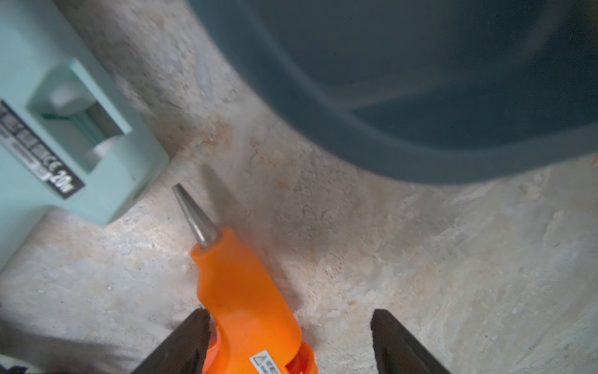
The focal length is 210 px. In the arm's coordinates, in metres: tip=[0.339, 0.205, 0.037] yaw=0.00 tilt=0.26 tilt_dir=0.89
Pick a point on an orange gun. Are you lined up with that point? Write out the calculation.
Orange gun: at (245, 291)
Where the gripper would land: (289, 311)
Error right in the picture ~ -0.019 m
Error up in the picture ~ 0.015 m
Picture right, in the arm's axes = (cos(yaw), sin(yaw)) = (cos(0.00), sin(0.00)) = (1.000, 0.000)
Picture up, in the arm's axes = (-sin(yaw), cos(yaw)) = (0.000, 1.000)
Move = error right * picture right + error up * picture up = -0.019 * (1.000, 0.000) + 0.015 * (0.000, 1.000) = (-0.019, 0.015) m
New position = tip + move = (0.339, 0.205) + (-0.019, 0.015) = (0.320, 0.220) m
Length of the move = sqrt((-0.019)**2 + 0.015**2) = 0.024 m
Lined up (within 0.02 m)? 0.024 >= 0.02, so no
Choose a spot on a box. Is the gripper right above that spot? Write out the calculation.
Box: at (421, 80)
Where the gripper would land: (289, 311)
Error right in the picture ~ 0.059 m
Error up in the picture ~ 0.097 m
Picture right, in the arm's axes = (cos(yaw), sin(yaw)) = (cos(0.00), sin(0.00)) = (1.000, 0.000)
Picture up, in the arm's axes = (-sin(yaw), cos(yaw)) = (0.000, 1.000)
Move = error right * picture right + error up * picture up = 0.059 * (1.000, 0.000) + 0.097 * (0.000, 1.000) = (0.059, 0.097) m
New position = tip + move = (0.339, 0.205) + (0.059, 0.097) = (0.398, 0.302) m
Length of the move = sqrt(0.059**2 + 0.097**2) = 0.114 m
Lined up (within 0.02 m)? 0.114 >= 0.02, so no
